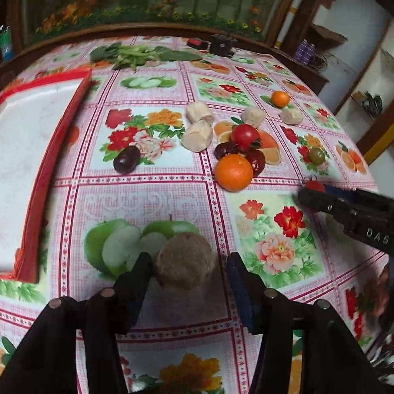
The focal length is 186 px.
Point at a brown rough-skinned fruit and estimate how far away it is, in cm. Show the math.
Pixel: (184, 260)
Opposite edges: (169, 288), (203, 236)
Size in pixels = √((203 - 169)² + (288 - 236)²) = 62 px
Real size ≈ 3.8 cm
Depth = focal length · real size / size in pixels = 186 · 3.8 / 62 = 11.4 cm
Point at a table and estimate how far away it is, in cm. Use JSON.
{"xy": [146, 206], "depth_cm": 14.4}
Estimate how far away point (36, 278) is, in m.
0.096
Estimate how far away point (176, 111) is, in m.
0.206
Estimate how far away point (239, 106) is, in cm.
24.2
